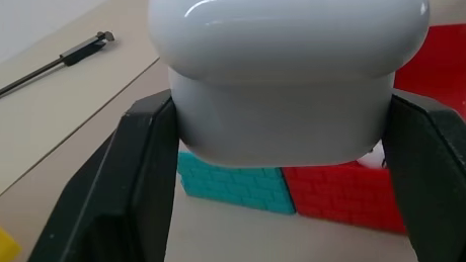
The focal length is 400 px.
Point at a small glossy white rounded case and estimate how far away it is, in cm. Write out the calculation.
Position in the image: (283, 59)
Opposite edges: (170, 69), (404, 63)
Size in the image = √((404 - 170)² + (69 - 63)²) = 234 px
Real size ≈ 4.5 cm
Depth = focal length · real size / size in the image = 400 · 4.5 / 234 = 7.7 cm
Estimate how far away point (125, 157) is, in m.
0.068
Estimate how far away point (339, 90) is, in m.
0.083
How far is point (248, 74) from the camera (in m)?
0.076
